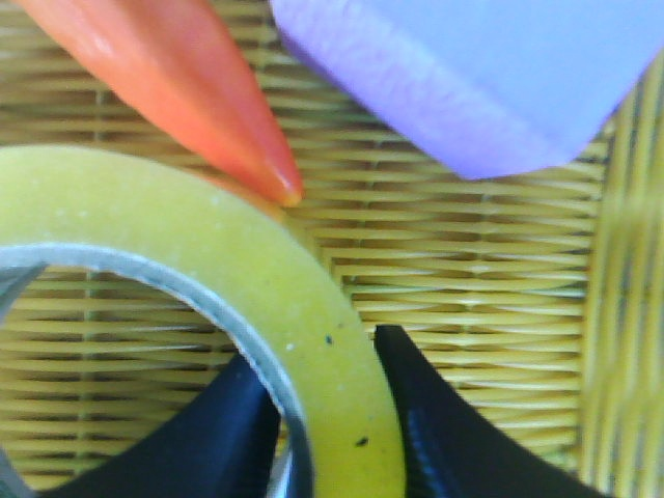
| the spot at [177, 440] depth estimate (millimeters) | 69 |
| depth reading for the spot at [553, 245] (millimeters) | 147 |
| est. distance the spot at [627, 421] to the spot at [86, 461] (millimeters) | 148 |
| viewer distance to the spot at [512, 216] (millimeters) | 147 |
